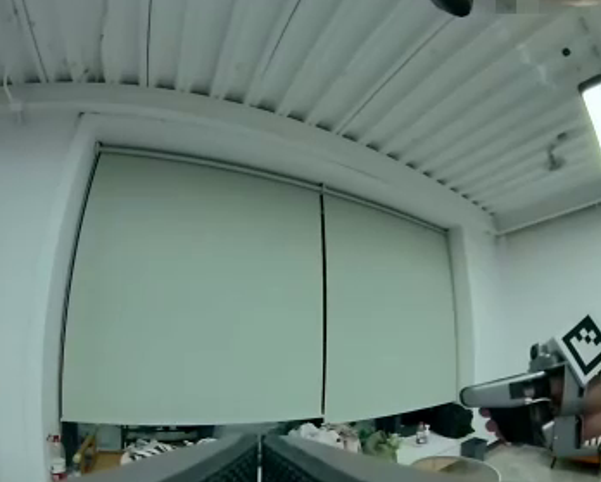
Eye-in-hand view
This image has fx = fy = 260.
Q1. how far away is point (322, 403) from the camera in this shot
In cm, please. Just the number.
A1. 167.2

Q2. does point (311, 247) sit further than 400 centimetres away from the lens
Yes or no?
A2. no

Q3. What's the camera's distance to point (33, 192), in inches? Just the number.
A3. 43.9

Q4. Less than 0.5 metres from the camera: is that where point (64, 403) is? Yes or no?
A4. no

